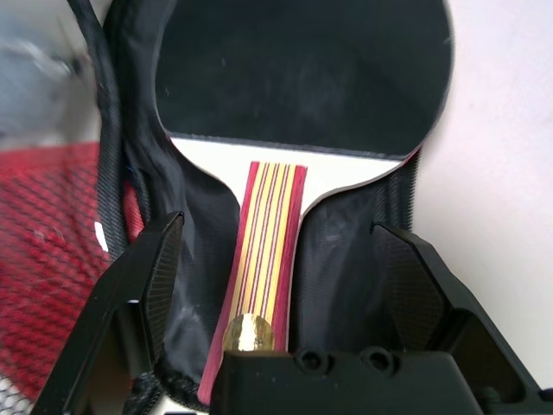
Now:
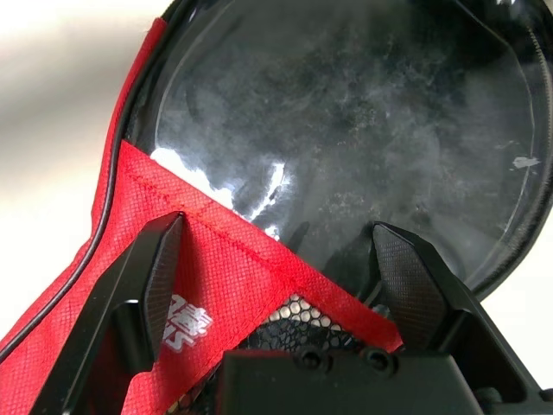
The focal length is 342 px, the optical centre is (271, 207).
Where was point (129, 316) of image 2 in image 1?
on the gripper
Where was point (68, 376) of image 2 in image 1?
on the gripper
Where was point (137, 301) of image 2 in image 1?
on the gripper
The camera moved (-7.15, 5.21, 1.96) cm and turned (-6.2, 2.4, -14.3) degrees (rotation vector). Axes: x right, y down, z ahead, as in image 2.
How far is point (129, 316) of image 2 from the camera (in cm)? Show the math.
Same point in image 1: it moves with the camera, so can't triangulate
Depth by eye ≈ 7.9 cm
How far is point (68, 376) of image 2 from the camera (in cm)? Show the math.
Same point in image 1: it moves with the camera, so can't triangulate
Depth by eye ≈ 6.1 cm
